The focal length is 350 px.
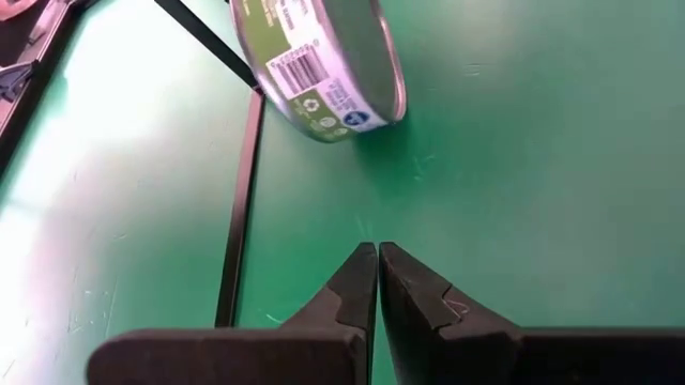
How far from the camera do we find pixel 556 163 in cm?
12.5

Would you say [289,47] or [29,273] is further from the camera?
[29,273]

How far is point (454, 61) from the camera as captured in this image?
163mm

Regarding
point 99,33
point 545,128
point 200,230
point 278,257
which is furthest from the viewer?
point 99,33

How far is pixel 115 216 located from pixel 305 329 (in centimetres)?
27.2

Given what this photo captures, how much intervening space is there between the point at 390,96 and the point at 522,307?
9.2 cm

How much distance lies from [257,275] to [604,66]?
17.0cm

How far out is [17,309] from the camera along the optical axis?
265 mm

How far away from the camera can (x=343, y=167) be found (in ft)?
0.557

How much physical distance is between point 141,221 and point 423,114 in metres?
0.195

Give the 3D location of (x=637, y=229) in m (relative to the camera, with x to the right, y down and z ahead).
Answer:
(0.090, 0.010, 0.106)

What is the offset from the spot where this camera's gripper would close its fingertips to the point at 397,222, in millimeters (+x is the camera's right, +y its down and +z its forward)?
(12, -8, 35)

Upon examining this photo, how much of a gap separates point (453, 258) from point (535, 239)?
0.029 m

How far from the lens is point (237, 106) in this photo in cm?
23.3

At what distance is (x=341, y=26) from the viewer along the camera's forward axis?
0.113 metres

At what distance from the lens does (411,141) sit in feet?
0.515

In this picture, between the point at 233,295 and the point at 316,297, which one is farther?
the point at 233,295

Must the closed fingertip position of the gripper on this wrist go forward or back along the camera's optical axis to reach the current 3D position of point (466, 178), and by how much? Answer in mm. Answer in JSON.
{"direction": "forward", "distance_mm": 29}

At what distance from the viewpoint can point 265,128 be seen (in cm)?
20.9

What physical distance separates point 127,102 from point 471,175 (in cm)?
32.1

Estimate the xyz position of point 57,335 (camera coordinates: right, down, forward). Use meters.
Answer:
(-0.191, 0.092, 0.227)

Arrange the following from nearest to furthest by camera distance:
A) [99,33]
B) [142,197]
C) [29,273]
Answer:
1. [142,197]
2. [29,273]
3. [99,33]

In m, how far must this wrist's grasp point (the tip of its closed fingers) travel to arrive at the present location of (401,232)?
0.035

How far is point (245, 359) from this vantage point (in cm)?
3.5

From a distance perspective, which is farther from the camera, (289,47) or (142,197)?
(142,197)

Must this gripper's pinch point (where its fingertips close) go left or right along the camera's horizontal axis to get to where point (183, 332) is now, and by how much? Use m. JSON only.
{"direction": "left", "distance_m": 0.027}

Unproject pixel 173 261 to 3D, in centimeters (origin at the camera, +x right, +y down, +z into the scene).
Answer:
(-10.0, 3.8, 20.1)
